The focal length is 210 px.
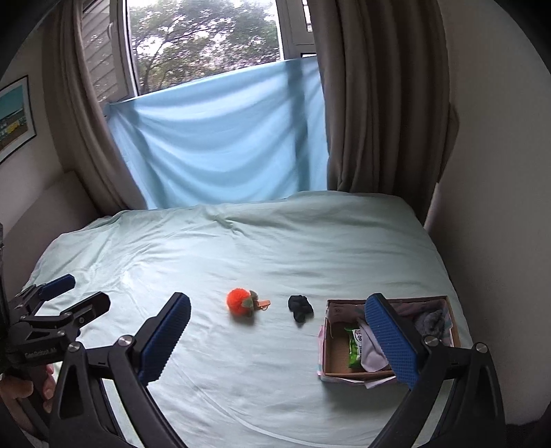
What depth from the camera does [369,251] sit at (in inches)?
25.29

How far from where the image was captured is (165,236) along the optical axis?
2.788 ft

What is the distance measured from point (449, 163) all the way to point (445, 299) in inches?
24.52

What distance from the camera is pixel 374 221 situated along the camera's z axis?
0.723 metres

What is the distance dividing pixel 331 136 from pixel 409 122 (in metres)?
0.368

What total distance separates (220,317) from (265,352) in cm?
16.4

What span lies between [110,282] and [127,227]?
374 millimetres

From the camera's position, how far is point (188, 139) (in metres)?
0.977

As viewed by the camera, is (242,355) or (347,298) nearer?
(242,355)

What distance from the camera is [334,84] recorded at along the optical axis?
59.2 centimetres

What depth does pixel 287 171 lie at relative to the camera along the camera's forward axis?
1082mm

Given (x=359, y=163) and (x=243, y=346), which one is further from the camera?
(x=359, y=163)

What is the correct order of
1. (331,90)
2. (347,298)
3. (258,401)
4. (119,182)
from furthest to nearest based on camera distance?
(119,182) > (331,90) > (347,298) > (258,401)

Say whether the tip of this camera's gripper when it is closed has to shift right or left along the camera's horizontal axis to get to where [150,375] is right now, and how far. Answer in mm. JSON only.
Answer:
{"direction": "left", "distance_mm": 51}

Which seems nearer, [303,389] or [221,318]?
[303,389]

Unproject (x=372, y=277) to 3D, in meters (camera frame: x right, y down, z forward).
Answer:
(0.289, 0.125, 0.569)

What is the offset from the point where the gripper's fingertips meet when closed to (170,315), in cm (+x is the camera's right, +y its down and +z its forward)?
(-5.1, 0.2, -4.2)

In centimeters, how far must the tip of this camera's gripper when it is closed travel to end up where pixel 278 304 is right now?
45.9

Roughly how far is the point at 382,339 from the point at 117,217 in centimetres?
137.3

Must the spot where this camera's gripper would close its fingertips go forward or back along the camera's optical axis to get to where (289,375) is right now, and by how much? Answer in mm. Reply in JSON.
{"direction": "forward", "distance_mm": 282}

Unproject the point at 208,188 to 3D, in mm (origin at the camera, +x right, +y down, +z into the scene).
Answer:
(-384, -274, 1168)

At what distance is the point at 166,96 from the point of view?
32.02 inches

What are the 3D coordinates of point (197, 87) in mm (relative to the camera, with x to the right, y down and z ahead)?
(-378, -723, 793)

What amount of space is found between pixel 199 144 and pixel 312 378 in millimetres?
1116

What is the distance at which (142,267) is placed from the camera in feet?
2.389

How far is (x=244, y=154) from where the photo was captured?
102.9cm

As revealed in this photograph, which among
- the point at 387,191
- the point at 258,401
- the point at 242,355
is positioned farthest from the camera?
the point at 387,191
